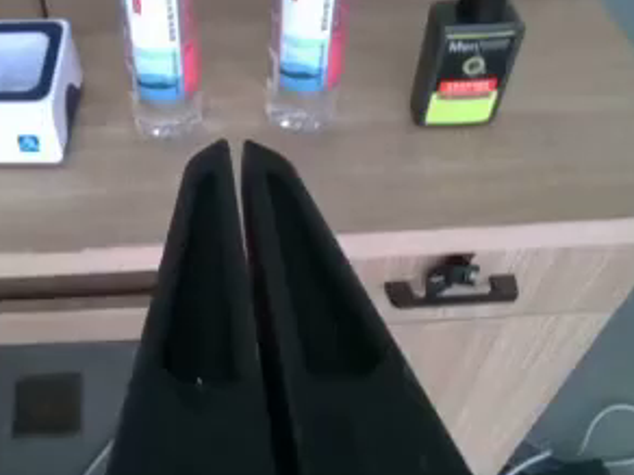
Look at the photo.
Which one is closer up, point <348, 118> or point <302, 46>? Point <302, 46>.
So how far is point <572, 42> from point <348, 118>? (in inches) 9.5 inches.
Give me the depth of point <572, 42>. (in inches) 28.5 inches.
